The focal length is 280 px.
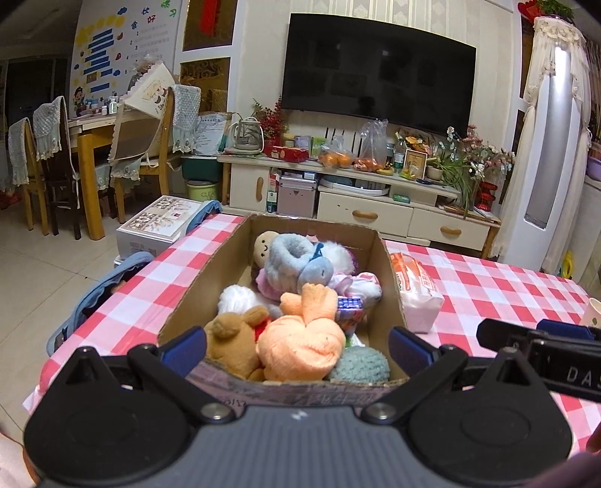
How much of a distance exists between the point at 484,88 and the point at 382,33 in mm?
730

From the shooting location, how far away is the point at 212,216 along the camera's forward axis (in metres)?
0.67

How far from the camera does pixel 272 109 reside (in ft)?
5.11

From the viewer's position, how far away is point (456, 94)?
1260 mm

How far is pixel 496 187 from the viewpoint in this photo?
4.706ft

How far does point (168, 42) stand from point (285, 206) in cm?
154.5

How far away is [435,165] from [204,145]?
4.746ft

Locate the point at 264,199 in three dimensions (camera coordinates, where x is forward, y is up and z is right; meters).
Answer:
(1.572, 0.359, -0.199)

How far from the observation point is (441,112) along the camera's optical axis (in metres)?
1.34

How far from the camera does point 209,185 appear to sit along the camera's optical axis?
1.63 metres

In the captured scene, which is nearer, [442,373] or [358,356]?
[442,373]

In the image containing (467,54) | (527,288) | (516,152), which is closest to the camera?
(527,288)

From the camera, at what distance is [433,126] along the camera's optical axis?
139.5 cm

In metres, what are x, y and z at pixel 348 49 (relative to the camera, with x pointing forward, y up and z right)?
(1.268, 1.245, 0.285)

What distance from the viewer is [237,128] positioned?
1.52 m

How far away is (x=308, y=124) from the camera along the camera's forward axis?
1576 mm

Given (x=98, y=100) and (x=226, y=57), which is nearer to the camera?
(x=226, y=57)

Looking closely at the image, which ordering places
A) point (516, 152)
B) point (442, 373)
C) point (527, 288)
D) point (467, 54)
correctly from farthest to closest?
1. point (516, 152)
2. point (467, 54)
3. point (527, 288)
4. point (442, 373)

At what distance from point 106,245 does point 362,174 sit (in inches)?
58.18

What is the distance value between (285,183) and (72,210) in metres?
1.34

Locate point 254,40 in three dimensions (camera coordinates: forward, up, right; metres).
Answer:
(1.347, 1.411, -0.283)

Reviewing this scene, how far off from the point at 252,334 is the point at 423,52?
1.78 meters

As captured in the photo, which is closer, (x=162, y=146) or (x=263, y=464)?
(x=263, y=464)
